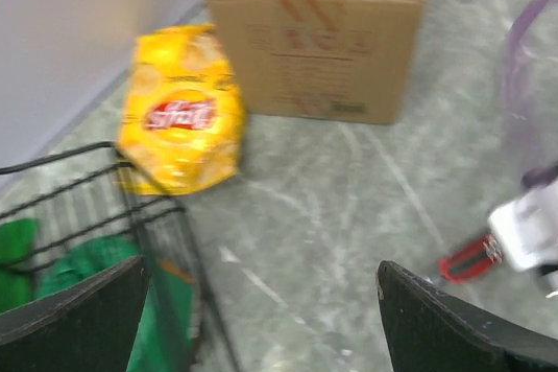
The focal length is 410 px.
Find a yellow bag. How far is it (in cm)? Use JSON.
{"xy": [185, 115], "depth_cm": 49.2}
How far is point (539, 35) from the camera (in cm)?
49.4
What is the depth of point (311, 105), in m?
0.465
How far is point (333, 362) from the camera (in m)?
0.409
